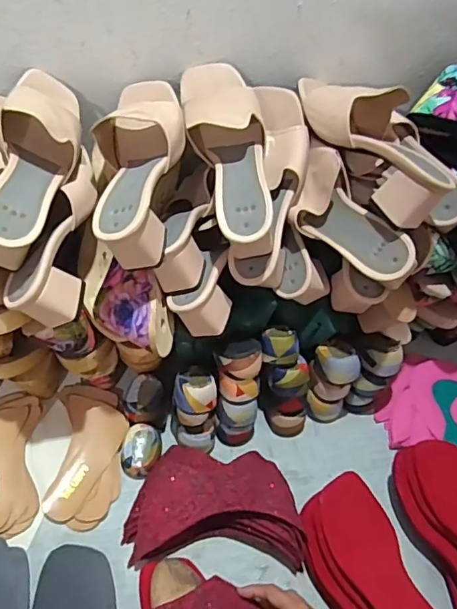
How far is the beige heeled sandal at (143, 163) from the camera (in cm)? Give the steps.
Endpoints: (138, 82), (138, 269)
Physical size ≈ 20.2 cm
Size in the image = 269 - 82 = 187 px
Focal length ≈ 510 px
Depth = focal length · physical size / size in the image = 510 · 20.2 / 187 = 55.1 cm
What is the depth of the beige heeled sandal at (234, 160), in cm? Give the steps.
Endpoints: (213, 63), (246, 256)
Physical size ≈ 22.2 cm
Size in the image = √((246 - 213)² + (256 - 63)²) = 196 px
Depth = focal length · physical size / size in the image = 510 · 22.2 / 196 = 57.8 cm
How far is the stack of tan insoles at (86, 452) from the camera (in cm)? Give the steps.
Endpoints: (97, 388), (76, 530)
Physical size ≈ 19.0 cm
Size in the image = √((97 - 76)² + (530 - 388)²) = 144 px
Depth = focal length · physical size / size in the image = 510 · 19.0 / 144 = 67.3 cm
